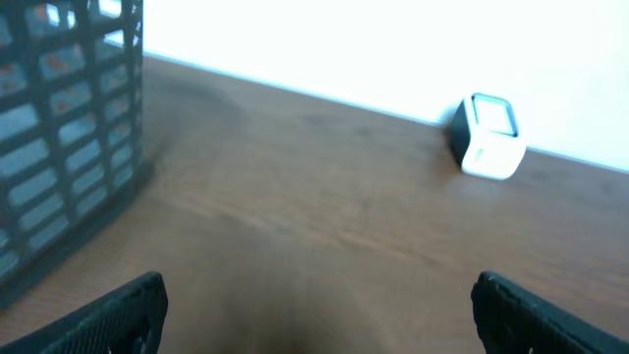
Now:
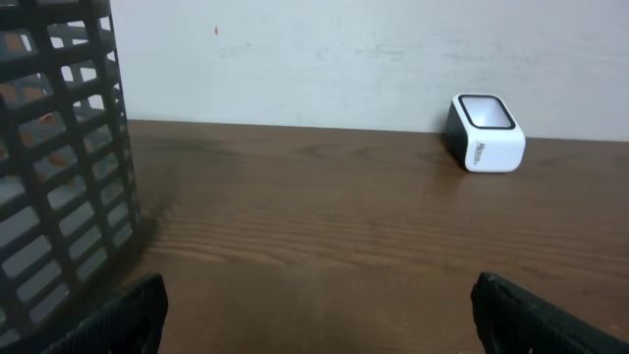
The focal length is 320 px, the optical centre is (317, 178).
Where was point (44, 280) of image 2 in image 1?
[46, 210]
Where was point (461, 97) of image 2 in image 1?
[474, 96]
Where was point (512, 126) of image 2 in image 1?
[515, 134]
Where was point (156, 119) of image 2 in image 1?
[163, 57]
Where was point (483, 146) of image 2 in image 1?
[483, 148]
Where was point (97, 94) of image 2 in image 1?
[119, 30]
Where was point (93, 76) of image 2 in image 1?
[118, 11]
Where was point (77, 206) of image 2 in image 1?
[85, 143]
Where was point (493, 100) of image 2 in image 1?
[504, 105]
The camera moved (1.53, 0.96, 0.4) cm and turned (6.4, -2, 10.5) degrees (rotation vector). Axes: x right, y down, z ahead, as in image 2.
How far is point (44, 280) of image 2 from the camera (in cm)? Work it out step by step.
Same point in image 1: (46, 210)
Lens distortion: small
Without the rotation = (46, 210) rotated by (-6.4, 2, -10.5) degrees = (71, 293)
Parallax in x = 71 - 44 = 27 px
Pixels from centre = 71 - 317 = -246 px
Depth = (focal length × move right - pixels from centre × move ahead) / parallax = (320 × 1.53 - (-246) × 0.4) / 27 = (489.6 - (-98.4)) / 27 = 588 / 27 = 21.8 cm
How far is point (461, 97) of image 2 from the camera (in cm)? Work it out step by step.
Same point in image 1: (474, 96)
Lens distortion: small
Without the rotation = (474, 96) rotated by (-6.4, 2, -10.5) degrees = (469, 104)
Parallax in x = 469 - 461 = 8 px, too small to triangulate
Estimated depth ≈ 51.3 cm
